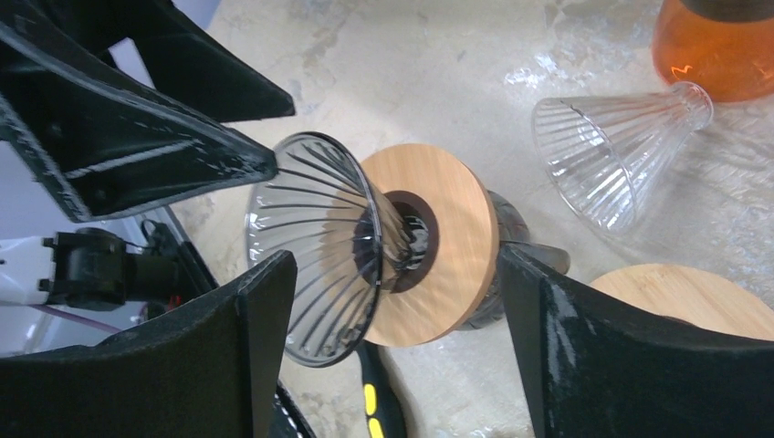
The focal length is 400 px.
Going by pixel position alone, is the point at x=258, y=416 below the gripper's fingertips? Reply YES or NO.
YES.
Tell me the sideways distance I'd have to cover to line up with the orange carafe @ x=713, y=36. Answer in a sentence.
Relative to the jaws, the side-to-side position of the orange carafe @ x=713, y=36 is 6.4 inches to the right.
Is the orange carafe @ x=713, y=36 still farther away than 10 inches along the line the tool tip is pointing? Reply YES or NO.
NO.
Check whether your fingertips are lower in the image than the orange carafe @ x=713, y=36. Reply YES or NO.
YES.
